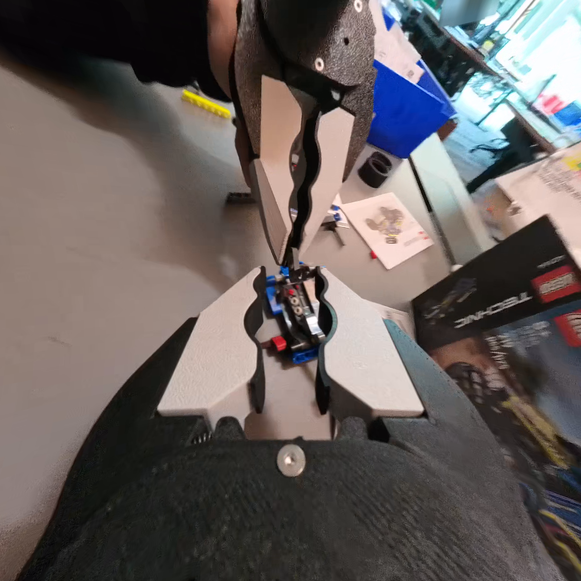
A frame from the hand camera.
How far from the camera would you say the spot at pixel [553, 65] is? 380.6 centimetres.
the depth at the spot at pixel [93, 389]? 13.8 centimetres.
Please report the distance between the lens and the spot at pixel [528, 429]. 15.5 centimetres.
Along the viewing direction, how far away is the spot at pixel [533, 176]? 28.2 centimetres.
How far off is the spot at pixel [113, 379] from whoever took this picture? 14.4 centimetres.
